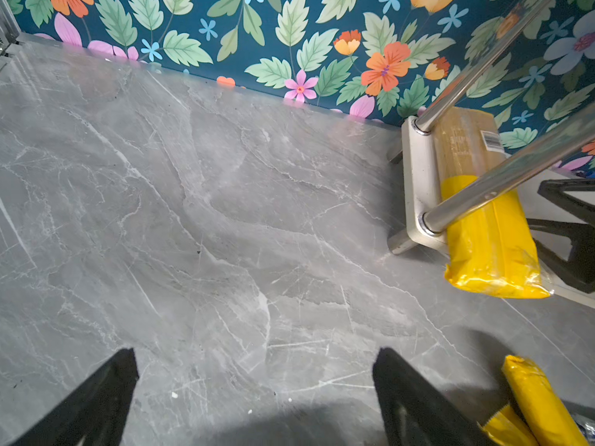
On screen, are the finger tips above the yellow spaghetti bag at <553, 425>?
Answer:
Yes.
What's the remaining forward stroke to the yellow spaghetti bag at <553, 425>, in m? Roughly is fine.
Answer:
Looks like 0.07 m.
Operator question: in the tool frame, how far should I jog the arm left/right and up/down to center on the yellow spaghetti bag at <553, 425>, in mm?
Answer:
Shift 277 mm right and 192 mm down.
